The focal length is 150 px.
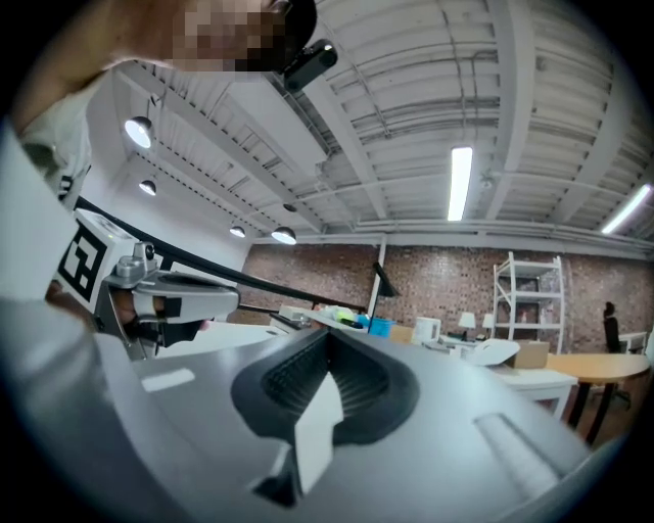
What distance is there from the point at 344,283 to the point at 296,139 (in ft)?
9.388

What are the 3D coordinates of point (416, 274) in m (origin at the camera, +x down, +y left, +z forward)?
(0.362, -1.657, 2.672)

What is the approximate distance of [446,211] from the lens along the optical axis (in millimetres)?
2477

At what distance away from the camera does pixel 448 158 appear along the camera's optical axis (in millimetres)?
1559

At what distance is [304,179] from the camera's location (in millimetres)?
2876

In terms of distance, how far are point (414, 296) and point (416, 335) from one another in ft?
5.844

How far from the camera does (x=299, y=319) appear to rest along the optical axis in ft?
3.706

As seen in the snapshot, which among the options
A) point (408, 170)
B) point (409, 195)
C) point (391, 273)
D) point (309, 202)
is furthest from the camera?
point (309, 202)

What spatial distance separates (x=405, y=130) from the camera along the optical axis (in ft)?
4.778

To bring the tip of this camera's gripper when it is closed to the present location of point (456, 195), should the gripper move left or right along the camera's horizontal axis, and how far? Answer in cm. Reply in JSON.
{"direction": "right", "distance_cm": 151.1}

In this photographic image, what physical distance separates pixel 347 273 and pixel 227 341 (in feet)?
10.474

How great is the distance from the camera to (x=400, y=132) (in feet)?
4.940

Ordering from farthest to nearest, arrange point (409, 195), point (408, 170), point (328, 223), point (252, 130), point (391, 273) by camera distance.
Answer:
point (328, 223), point (391, 273), point (409, 195), point (408, 170), point (252, 130)

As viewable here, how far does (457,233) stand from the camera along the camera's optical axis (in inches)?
97.10

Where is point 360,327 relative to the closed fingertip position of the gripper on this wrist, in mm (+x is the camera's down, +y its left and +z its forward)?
(352, -184, 700)

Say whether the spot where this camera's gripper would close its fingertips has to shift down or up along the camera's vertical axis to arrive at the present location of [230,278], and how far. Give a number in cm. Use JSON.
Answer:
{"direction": "down", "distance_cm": 10.4}

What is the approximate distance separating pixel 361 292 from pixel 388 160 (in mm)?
2472

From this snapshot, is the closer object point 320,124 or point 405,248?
point 320,124

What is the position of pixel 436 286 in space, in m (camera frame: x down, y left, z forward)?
(0.558, -1.922, 2.385)

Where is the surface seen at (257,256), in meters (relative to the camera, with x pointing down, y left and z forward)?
(0.072, 2.956, 6.028)

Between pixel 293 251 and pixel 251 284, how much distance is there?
3.808m

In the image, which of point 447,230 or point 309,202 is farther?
point 309,202

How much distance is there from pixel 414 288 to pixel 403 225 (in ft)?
3.985

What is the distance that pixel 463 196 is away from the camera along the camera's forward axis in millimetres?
1410

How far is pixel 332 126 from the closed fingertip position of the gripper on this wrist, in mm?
2044

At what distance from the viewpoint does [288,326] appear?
38.85 inches

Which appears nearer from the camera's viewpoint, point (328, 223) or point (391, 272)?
point (391, 272)
